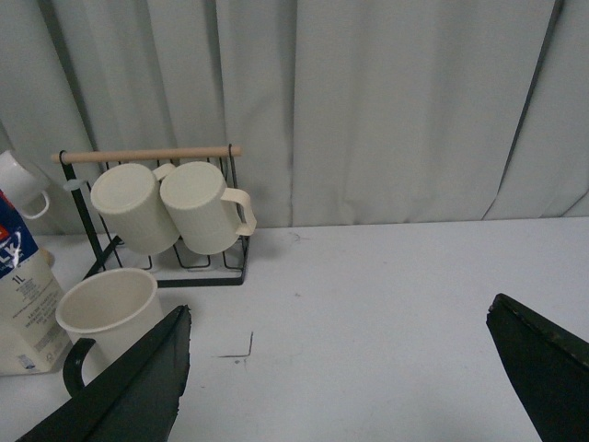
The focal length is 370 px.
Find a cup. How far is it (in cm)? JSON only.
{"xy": [197, 197], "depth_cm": 41.2}
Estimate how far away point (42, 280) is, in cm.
35.1
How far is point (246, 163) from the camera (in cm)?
55.3
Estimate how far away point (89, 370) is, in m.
0.36
